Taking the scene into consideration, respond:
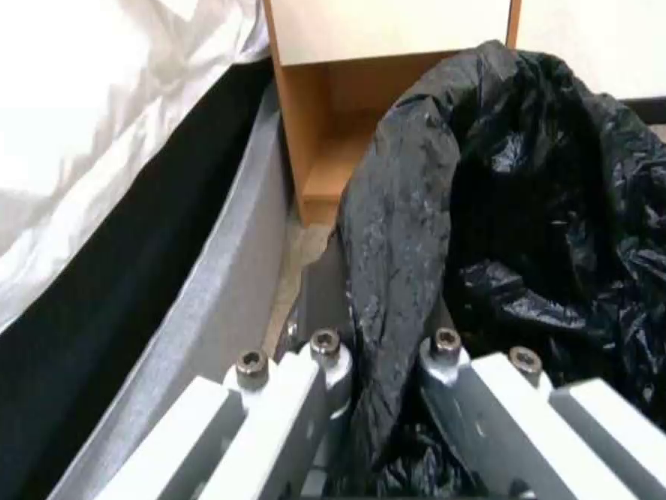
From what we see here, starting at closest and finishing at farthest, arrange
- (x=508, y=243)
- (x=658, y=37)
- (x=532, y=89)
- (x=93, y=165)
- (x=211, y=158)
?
(x=532, y=89), (x=508, y=243), (x=93, y=165), (x=211, y=158), (x=658, y=37)

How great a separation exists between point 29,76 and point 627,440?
1.154 feet

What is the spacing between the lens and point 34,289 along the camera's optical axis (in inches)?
11.40

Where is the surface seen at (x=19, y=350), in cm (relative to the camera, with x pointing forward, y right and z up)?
(30.0, -26.4, -6.4)

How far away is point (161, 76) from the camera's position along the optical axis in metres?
0.384

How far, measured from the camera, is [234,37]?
47.9 centimetres

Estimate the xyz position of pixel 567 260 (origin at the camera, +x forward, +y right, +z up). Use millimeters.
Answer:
(180, 115, -4)

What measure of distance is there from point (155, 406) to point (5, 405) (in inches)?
5.05

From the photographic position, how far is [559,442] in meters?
0.065

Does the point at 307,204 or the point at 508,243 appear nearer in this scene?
the point at 508,243

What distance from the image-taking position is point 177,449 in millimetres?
68

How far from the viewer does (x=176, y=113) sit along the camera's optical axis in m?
0.435

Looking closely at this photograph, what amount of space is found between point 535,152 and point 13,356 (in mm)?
392

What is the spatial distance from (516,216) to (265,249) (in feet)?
1.743

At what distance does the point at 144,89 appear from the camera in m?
0.362

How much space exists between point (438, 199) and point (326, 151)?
0.794 metres

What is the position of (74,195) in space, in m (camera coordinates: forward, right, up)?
(0.310, -0.222, 0.035)

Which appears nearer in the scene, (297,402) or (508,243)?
(297,402)

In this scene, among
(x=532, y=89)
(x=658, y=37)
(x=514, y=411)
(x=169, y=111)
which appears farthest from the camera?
(x=658, y=37)

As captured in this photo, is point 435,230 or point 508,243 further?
point 508,243

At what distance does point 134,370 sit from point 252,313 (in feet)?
0.701

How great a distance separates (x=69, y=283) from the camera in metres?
0.339

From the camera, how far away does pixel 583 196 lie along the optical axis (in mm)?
172
